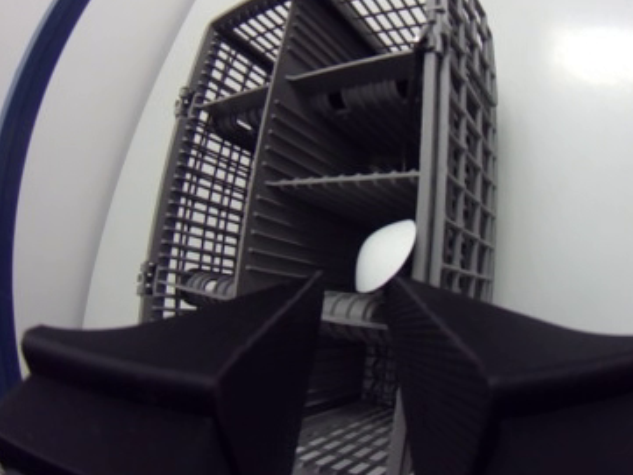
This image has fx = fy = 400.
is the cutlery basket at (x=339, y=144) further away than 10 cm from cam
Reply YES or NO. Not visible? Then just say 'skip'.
YES
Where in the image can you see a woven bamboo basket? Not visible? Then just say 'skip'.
skip
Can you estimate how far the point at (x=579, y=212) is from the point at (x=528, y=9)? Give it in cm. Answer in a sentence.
The estimated distance from the point at (x=579, y=212) to the point at (x=528, y=9) is 14.7 cm.
